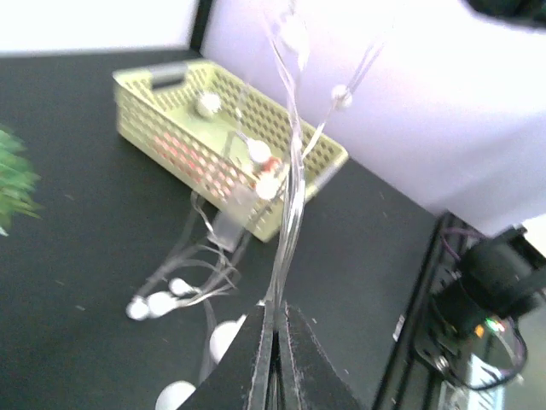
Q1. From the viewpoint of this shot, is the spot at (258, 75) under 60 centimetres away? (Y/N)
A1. N.

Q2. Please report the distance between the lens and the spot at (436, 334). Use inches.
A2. 16.5 inches.

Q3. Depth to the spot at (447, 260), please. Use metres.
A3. 0.566 metres.

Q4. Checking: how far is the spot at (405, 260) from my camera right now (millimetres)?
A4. 525 millimetres.

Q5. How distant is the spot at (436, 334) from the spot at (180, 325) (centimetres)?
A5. 31.6 centimetres.

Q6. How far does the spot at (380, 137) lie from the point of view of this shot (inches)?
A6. 28.3 inches.

